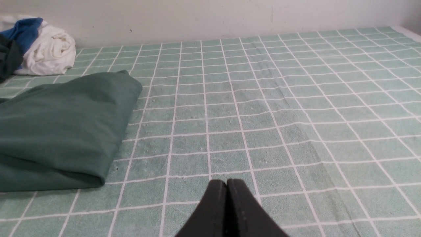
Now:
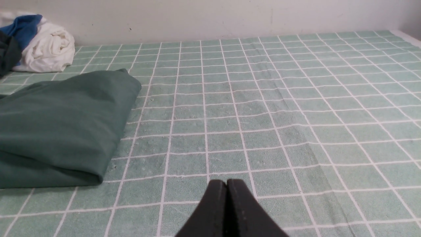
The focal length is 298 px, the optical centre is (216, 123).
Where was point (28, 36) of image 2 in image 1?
[29, 39]
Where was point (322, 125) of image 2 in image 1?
[324, 123]
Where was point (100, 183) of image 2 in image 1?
[103, 185]
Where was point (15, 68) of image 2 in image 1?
[17, 72]
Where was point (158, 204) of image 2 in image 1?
[161, 205]
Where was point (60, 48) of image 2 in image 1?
[61, 50]
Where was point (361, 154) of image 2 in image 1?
[364, 151]
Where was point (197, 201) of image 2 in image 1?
[198, 201]
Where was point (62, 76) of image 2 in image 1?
[63, 79]
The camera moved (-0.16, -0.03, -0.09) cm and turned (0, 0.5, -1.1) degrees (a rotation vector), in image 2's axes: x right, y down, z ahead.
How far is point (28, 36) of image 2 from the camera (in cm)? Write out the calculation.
Same point in image 1: (29, 39)
Lens distortion: small
Corrected for the turn = (29, 39) rotated by (0, -0.5, 1.1) degrees = (27, 35)
Parallax in x = 27 - 28 = -1 px, too small to triangulate
Depth ≈ 64.4 cm
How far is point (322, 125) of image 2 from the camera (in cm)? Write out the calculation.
Same point in image 1: (324, 123)
Lens distortion: small
Corrected for the turn = (324, 123) rotated by (0, -0.5, 1.1) degrees = (321, 125)
Parallax in x = 321 - 322 = -1 px, too small to triangulate
Depth ≈ 41.7 cm
